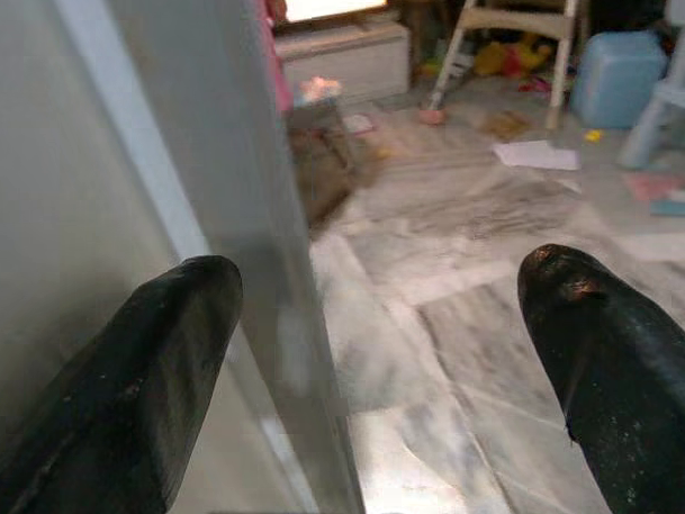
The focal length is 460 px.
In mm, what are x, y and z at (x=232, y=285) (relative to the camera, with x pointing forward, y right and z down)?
(98, -23, 6)

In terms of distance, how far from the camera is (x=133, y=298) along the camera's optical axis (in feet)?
0.25

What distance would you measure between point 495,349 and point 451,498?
0.34 m

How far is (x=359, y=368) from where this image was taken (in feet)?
3.29

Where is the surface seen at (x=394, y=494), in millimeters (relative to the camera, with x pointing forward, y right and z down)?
(806, 91, 417)

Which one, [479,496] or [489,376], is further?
[489,376]

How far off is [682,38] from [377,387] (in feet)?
4.20

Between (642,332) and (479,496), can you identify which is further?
(479,496)

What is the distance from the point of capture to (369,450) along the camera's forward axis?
0.87 metres

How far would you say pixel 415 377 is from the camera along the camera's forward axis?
0.97 meters

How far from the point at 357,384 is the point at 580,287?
0.93 metres

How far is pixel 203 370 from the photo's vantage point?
81 mm

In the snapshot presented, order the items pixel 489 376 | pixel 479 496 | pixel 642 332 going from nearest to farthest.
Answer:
pixel 642 332 → pixel 479 496 → pixel 489 376

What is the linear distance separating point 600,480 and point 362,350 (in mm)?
979

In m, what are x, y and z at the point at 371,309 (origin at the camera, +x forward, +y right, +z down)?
(1.128, 0.072, 0.130)

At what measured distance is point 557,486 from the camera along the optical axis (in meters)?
0.79

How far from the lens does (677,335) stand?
0.07 meters

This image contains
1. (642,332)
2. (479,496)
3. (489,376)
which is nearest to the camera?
(642,332)

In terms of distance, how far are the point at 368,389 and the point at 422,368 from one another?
0.414 feet

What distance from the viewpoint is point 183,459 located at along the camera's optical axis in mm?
78

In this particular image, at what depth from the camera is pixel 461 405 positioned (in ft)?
3.01

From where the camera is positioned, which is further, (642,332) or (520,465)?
(520,465)

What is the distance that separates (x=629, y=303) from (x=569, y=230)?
1354mm
